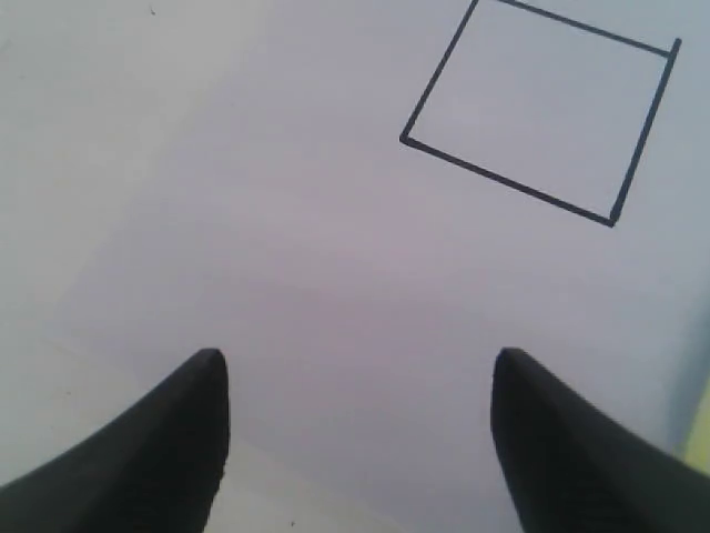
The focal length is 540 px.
From the square at (544, 111), how far is the paper sheet at (334, 222)? Roughly is fine.
~108 mm
Depth reading at the point at (100, 471)? Roughly is fine.
~73 mm
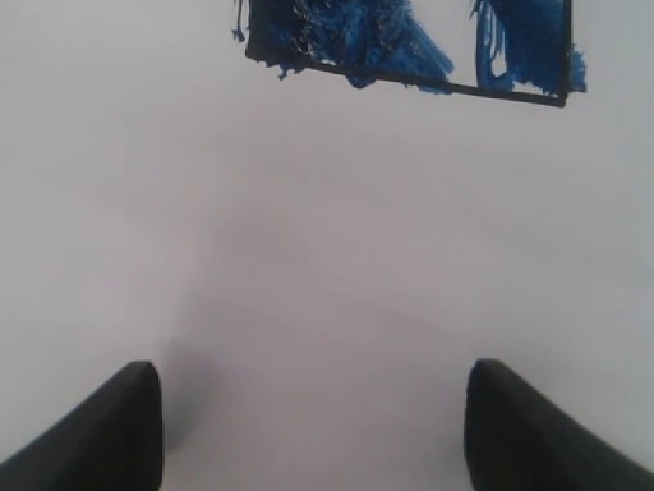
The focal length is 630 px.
From the square at (410, 31), how far is the point at (561, 197)? Roughly is fine.
~56 mm
Depth reading at the square at (410, 31)? Roughly is fine.
~161 mm
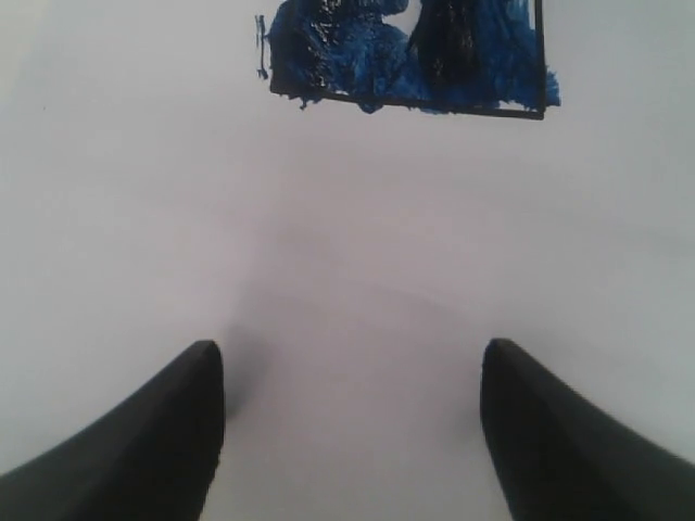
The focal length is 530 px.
From the point at (414, 356), how far is the point at (490, 61)? Roughly is fine.
~89 mm
Depth reading at the point at (670, 47)? Roughly is fine.
~161 mm
